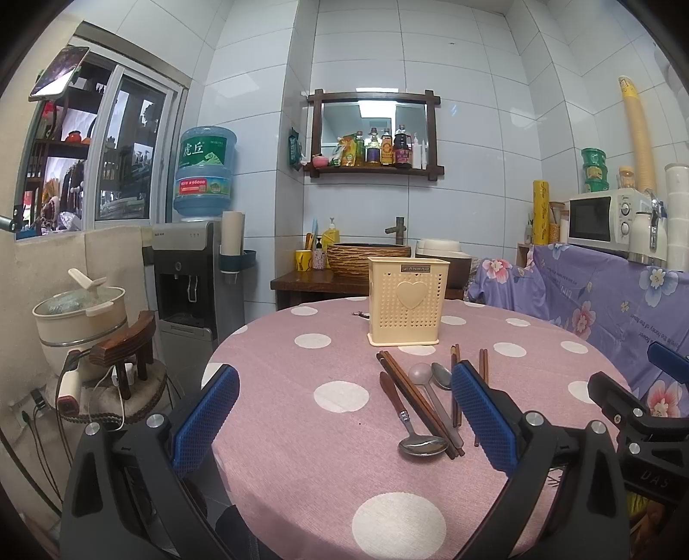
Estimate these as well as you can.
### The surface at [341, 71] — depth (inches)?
About 48.3 inches.

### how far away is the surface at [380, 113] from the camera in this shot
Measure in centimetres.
About 127.5 centimetres.

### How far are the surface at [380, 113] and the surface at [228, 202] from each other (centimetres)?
About 99.4 centimetres.

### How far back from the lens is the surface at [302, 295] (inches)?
About 43.1 inches.

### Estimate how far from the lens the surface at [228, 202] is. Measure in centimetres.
About 99.4 centimetres.

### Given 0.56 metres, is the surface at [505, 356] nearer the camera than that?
Yes.

